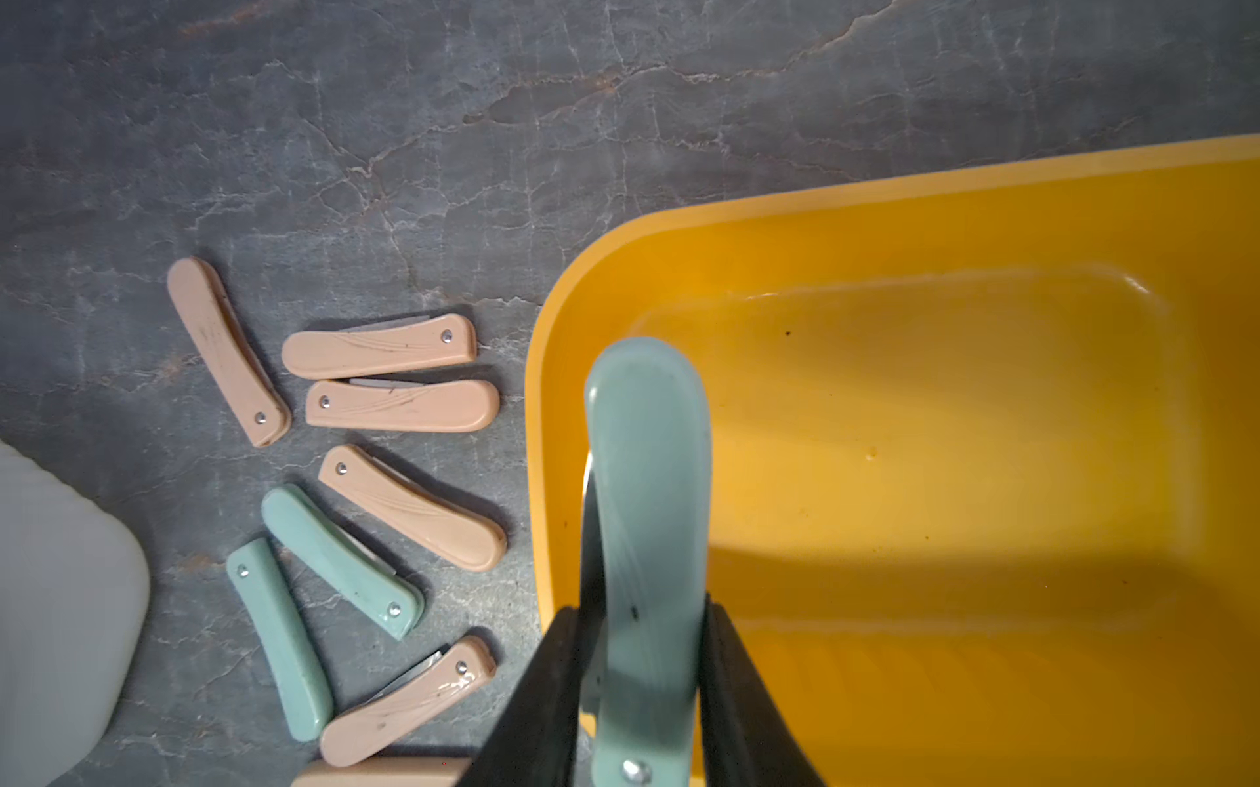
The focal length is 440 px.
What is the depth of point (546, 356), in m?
0.134
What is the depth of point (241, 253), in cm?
22.6
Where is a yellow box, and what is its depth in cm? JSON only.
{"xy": [954, 203], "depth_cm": 12.6}
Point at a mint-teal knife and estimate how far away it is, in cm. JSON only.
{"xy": [648, 519], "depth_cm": 8.2}
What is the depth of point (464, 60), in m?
0.205
